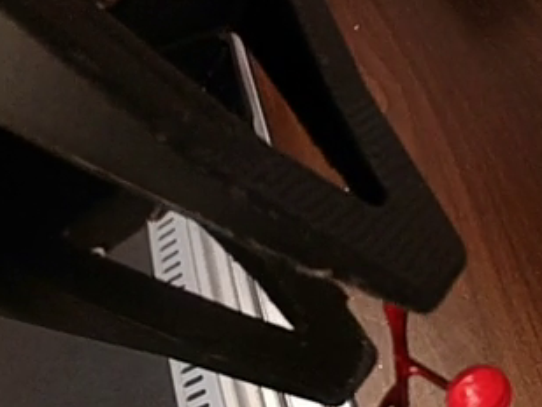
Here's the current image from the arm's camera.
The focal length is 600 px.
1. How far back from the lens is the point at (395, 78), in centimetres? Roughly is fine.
45 centimetres
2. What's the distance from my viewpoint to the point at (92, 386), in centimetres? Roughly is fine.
47 centimetres
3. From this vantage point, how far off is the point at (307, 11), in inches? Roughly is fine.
4 inches
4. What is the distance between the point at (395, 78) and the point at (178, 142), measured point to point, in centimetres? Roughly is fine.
41 centimetres
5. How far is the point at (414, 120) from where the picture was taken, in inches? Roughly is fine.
17 inches
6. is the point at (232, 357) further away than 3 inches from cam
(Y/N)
Y
